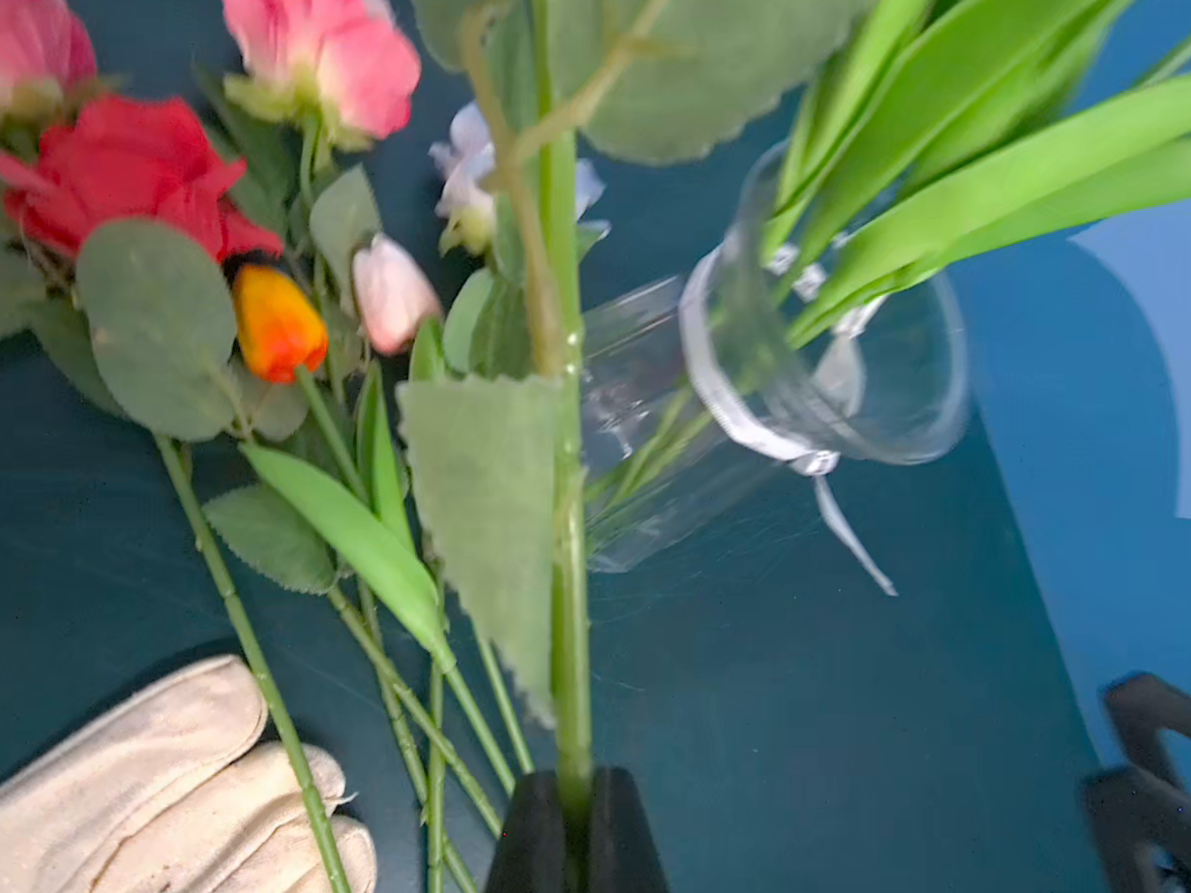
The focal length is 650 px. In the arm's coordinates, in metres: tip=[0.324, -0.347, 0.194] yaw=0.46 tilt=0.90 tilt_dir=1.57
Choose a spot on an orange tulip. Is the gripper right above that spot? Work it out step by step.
Orange tulip: at (282, 327)
Going straight down, the gripper lands at: (355, 686)
Error right in the image ≈ -0.045 m
Error up in the image ≈ 0.117 m
Image right, in the arm's axes = (cos(yaw), sin(yaw)) = (cos(0.46), sin(0.46)) = (0.896, 0.444)
Image up, in the arm's axes = (-sin(yaw), cos(yaw)) = (-0.444, 0.896)
Move = error right × image right + error up × image up = -0.045 × (0.896, 0.444) + 0.117 × (-0.444, 0.896) = (-0.092, 0.085) m
Target = tip + move = (0.324, -0.347) + (-0.092, 0.085) = (0.232, -0.262) m
Length of the move = √((-0.092)² + 0.085²) = 0.125 m
Lined up (within 0.02 m)? 0.125 ≥ 0.02, so no
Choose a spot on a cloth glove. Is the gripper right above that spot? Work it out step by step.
Cloth glove: at (145, 839)
Going straight down, the gripper lands at: (355, 686)
Error right in the image ≈ -0.061 m
Error up in the image ≈ -0.039 m
Image right, in the arm's axes = (cos(yaw), sin(yaw)) = (cos(0.46), sin(0.46)) = (0.896, 0.444)
Image up, in the arm's axes = (-sin(yaw), cos(yaw)) = (-0.444, 0.896)
Move = error right × image right + error up × image up = -0.061 × (0.896, 0.444) + (-0.039) × (-0.444, 0.896) = (-0.037, -0.062) m
Target = tip + move = (0.324, -0.347) + (-0.037, -0.062) = (0.287, -0.409) m
Length of the move = √((-0.037)² + (-0.062)²) = 0.072 m
Lined up (within 0.02 m)? 0.072 ≥ 0.02, so no
